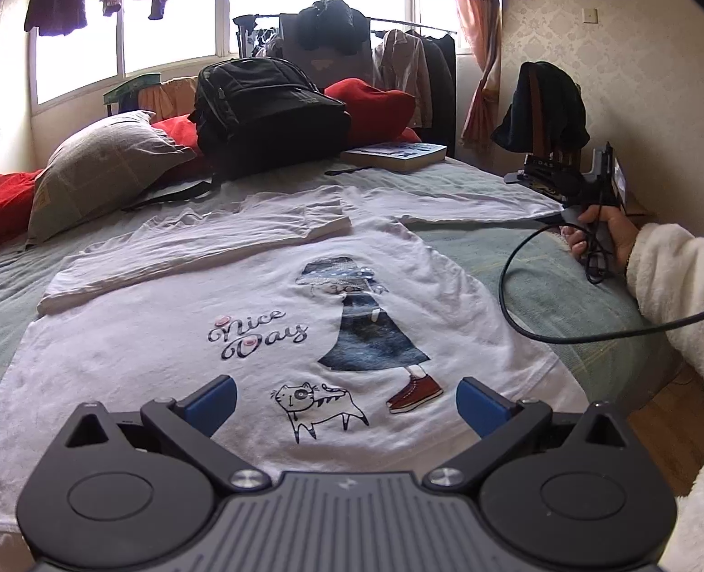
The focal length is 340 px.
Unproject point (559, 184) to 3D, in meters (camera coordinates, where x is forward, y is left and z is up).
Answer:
(0.379, -0.279, 0.139)

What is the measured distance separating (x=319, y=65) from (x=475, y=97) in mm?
993

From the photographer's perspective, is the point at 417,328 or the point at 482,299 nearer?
the point at 417,328

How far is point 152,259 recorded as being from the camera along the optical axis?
35.2cm

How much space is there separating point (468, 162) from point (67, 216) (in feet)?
7.222

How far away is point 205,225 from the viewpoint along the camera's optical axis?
17.03 inches

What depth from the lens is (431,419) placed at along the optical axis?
19.0 centimetres

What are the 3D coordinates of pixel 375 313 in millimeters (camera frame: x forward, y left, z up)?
(267, -19, -22)

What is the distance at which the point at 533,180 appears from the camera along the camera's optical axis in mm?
409

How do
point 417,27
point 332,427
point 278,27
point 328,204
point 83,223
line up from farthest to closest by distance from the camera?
point 417,27
point 278,27
point 83,223
point 328,204
point 332,427

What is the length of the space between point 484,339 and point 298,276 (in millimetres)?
175

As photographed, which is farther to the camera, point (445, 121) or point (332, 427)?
point (445, 121)

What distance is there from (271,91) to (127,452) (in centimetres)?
78.7

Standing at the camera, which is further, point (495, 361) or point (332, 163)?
point (332, 163)

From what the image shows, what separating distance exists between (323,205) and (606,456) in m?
0.446

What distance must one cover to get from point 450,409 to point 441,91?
6.918 feet

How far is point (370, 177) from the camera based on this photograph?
644 millimetres

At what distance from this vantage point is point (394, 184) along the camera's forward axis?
0.607 meters

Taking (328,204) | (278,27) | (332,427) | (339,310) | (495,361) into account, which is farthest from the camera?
(278,27)

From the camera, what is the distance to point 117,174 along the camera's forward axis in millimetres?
584

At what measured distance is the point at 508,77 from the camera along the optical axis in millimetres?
1533

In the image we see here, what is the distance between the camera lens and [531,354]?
0.776 ft

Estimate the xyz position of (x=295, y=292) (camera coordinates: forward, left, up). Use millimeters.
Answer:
(293, 49, -6)
